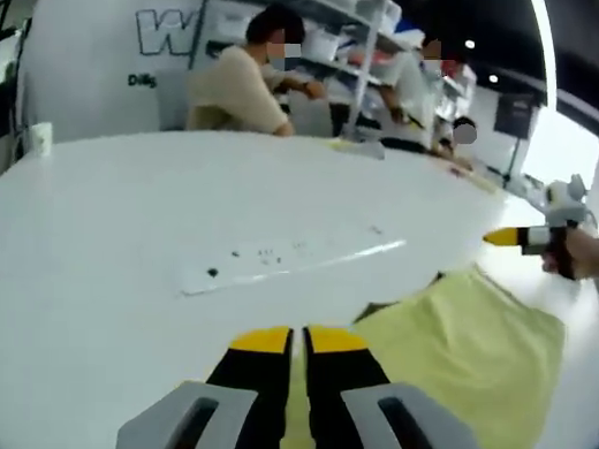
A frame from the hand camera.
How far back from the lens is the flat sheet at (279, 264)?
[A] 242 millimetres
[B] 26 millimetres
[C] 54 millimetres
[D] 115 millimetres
[A] 242 millimetres

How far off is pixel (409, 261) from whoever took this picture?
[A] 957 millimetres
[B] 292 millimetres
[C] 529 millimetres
[B] 292 millimetres

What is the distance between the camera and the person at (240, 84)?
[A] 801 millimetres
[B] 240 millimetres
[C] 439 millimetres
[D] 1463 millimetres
[A] 801 millimetres

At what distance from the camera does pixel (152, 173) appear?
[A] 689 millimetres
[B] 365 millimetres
[B] 365 millimetres

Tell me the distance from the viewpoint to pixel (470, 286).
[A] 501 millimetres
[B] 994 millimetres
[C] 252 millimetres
[C] 252 millimetres

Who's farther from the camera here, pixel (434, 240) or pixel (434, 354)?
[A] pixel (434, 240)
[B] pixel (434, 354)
[A] pixel (434, 240)

